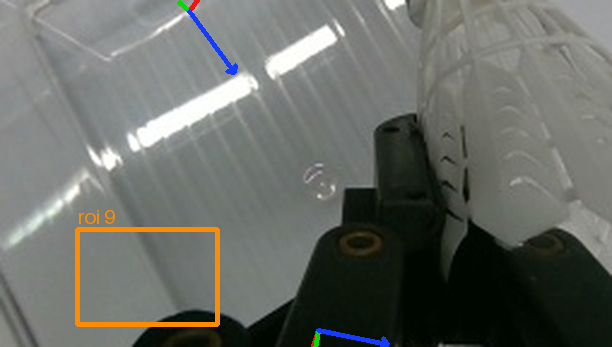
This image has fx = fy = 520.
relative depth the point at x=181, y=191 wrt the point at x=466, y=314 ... 138mm
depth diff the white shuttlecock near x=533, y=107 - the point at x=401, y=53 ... -139mm
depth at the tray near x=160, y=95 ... 223mm
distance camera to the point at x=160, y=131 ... 222mm
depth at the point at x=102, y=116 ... 226mm
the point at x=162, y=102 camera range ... 222mm
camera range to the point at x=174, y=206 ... 219mm
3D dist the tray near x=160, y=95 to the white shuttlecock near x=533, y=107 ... 179mm
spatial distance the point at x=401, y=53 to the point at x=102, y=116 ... 126mm
